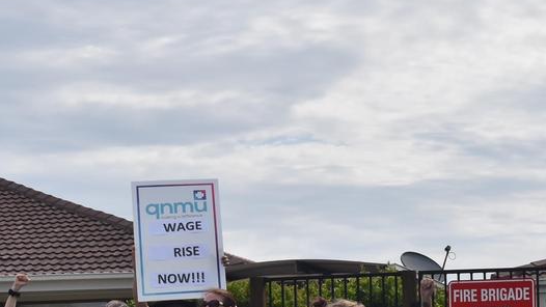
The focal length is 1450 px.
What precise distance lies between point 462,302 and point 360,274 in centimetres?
88

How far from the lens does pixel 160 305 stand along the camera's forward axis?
11.4m

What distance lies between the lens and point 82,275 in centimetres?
2298

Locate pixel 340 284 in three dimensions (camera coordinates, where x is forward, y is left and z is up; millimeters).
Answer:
(11965, -561, -1084)

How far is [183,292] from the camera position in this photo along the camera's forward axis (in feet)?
35.5

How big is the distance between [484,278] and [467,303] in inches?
9.1

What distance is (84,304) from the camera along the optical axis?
78.5 feet

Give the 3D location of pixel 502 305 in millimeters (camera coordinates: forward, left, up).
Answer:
(10972, -1745, -1154)

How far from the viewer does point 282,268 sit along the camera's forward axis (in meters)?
14.7

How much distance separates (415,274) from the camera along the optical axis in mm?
11234

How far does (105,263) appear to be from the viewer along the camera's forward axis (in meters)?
23.7

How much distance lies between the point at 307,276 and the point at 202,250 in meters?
1.05

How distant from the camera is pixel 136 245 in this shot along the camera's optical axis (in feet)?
35.9

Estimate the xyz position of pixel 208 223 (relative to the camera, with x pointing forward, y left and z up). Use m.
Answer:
(11.04, 0.49, -0.53)

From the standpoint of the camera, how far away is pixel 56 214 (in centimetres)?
2681
